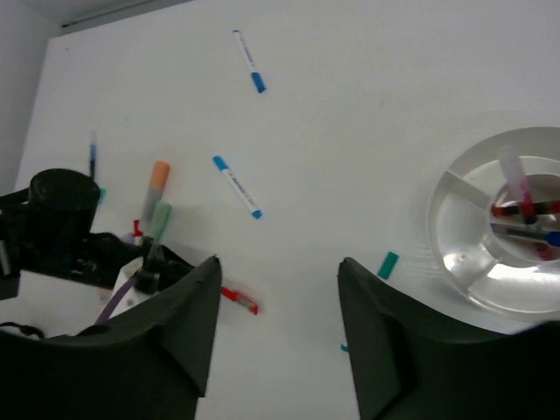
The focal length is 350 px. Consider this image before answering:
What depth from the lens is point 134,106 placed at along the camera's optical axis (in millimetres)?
634

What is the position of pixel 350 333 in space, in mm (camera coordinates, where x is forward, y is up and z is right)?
(124, -43, 23)

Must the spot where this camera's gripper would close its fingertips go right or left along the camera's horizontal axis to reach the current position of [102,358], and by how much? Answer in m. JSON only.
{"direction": "left", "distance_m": 0.025}

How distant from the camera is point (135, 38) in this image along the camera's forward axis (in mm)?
668

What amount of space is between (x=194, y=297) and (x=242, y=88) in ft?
1.541

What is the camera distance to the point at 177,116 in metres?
0.575

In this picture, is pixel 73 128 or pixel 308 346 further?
pixel 73 128

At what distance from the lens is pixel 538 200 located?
0.236 m

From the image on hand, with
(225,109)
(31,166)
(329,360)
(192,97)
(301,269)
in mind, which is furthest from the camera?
(31,166)

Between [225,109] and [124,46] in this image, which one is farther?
[124,46]

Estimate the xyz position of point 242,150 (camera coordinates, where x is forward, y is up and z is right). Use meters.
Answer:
(0.501, 0.093, -0.063)

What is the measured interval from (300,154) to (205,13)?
335 millimetres

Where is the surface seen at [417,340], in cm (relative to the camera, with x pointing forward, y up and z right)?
(6.3, -2.3, 2.4)

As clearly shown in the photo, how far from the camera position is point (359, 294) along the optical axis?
110 millimetres

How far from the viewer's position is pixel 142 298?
31.1 cm

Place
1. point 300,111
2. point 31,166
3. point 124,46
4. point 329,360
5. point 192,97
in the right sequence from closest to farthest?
point 329,360, point 300,111, point 192,97, point 124,46, point 31,166

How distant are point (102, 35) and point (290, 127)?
53.8 cm

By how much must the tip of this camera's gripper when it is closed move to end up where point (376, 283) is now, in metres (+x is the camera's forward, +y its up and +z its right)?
(-0.039, -0.001, 0.032)

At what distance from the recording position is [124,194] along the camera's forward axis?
0.606 metres

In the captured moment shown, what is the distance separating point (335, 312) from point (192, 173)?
303 millimetres

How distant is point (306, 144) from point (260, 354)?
0.277 metres

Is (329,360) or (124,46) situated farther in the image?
(124,46)

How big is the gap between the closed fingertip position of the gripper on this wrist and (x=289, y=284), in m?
0.292

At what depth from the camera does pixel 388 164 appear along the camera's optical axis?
1.311 ft

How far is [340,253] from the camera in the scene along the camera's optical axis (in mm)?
409

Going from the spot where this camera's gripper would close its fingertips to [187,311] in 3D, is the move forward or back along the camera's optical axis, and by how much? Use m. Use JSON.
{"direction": "back", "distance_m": 0.053}

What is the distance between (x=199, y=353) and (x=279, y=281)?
1.097 ft
